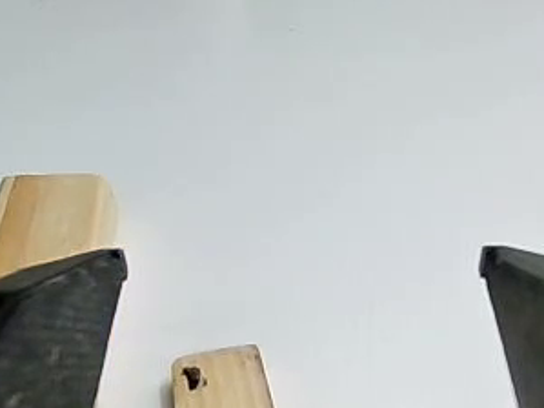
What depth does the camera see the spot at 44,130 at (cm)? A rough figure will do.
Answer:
26 centimetres.
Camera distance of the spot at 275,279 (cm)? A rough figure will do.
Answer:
19 centimetres.
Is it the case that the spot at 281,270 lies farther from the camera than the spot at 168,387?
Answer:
Yes.
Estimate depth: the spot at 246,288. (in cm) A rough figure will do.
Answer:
18 centimetres.
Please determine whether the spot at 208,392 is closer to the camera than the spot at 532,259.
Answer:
No.
